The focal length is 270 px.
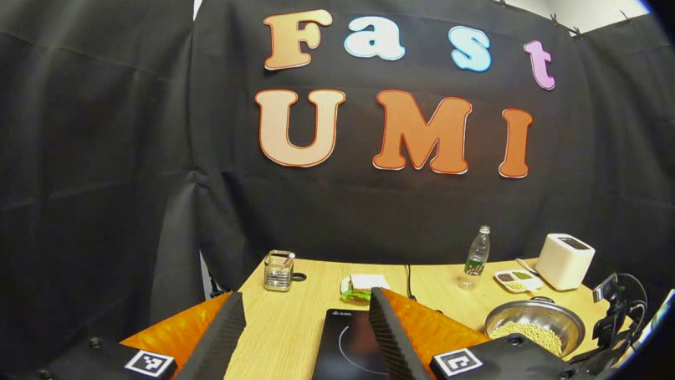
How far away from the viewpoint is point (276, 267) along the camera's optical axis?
0.694 meters

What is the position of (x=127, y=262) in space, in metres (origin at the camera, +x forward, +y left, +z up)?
(0.573, 0.596, -0.252)

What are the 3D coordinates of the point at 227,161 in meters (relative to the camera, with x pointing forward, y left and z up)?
(0.971, 0.428, 0.126)

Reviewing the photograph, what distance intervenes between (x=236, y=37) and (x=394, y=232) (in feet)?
3.616

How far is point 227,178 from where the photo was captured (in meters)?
0.990

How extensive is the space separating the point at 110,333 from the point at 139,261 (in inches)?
11.50

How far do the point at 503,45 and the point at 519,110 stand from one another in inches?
13.46

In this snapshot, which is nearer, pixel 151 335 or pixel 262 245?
pixel 151 335

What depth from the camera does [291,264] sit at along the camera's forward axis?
72.5 cm

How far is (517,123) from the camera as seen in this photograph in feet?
2.919

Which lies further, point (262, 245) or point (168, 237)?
point (262, 245)

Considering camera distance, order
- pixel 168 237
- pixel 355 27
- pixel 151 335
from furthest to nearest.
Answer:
pixel 355 27, pixel 168 237, pixel 151 335

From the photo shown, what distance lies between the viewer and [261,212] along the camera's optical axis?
3.248 feet

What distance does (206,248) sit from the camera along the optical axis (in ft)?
3.297

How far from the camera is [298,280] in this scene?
770mm

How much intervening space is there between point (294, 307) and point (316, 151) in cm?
59.2

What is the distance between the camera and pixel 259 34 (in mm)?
892

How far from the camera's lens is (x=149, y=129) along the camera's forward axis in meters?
0.678

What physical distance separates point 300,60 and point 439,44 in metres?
0.562

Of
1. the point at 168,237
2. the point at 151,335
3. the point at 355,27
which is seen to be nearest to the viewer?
the point at 151,335

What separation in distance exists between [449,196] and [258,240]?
30.20 inches

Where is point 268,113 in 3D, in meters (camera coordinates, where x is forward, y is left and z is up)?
(0.932, 0.250, 0.323)

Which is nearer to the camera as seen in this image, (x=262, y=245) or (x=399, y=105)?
(x=399, y=105)
